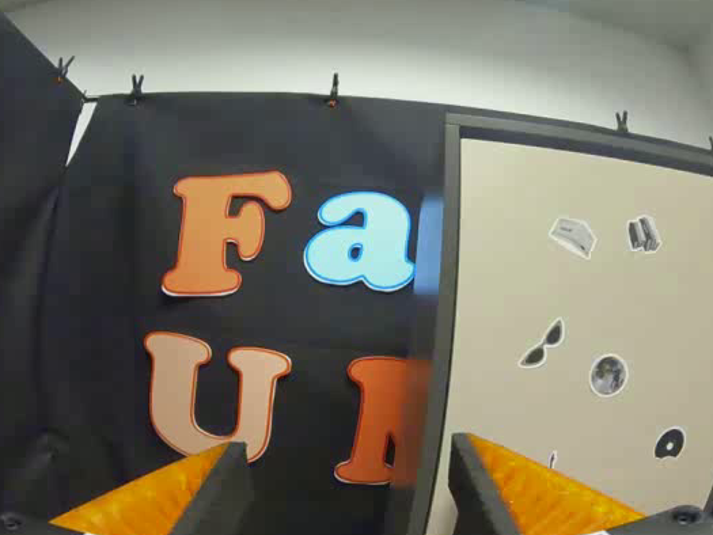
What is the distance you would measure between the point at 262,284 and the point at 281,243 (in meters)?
0.10

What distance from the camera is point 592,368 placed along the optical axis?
0.35m

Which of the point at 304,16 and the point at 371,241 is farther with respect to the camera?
the point at 304,16

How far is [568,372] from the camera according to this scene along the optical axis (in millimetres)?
350

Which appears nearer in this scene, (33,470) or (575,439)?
(575,439)

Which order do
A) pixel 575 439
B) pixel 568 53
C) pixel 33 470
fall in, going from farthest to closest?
pixel 568 53 > pixel 33 470 > pixel 575 439

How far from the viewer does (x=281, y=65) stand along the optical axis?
5.753 ft

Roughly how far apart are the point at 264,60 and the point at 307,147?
1.17 metres

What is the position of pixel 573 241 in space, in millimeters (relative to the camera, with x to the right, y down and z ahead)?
(205, -26, 373)

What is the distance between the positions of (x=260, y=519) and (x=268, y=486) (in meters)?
0.10

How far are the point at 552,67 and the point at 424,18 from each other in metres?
0.69

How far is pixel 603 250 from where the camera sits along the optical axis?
0.37m

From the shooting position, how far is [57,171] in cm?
89.6

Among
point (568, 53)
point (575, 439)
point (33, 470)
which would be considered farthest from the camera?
point (568, 53)

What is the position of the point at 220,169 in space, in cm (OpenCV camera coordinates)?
(-31.0, -25.2, 93.0)

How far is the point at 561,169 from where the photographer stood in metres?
0.39

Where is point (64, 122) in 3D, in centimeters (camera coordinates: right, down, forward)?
(-79.0, -43.2, 91.6)

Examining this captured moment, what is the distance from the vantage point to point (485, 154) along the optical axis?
1.289 feet

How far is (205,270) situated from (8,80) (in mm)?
722

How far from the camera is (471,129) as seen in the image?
40.5cm

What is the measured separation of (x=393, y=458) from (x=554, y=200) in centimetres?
58.6

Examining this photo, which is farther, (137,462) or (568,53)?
(568,53)

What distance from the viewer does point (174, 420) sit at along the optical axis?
30.27 inches
